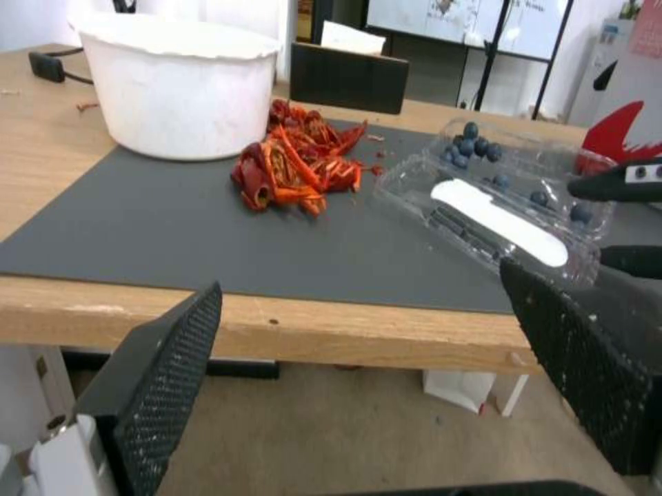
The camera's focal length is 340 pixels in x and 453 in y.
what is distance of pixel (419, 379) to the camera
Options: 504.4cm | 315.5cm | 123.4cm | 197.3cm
123.4cm
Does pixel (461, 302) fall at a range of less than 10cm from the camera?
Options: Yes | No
No
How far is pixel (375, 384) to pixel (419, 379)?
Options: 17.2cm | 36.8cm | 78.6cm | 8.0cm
17.2cm
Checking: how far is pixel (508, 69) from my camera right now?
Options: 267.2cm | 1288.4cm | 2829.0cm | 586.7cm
267.2cm
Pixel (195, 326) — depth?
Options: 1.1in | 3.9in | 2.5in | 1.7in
3.9in
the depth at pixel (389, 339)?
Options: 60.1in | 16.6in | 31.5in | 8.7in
8.7in
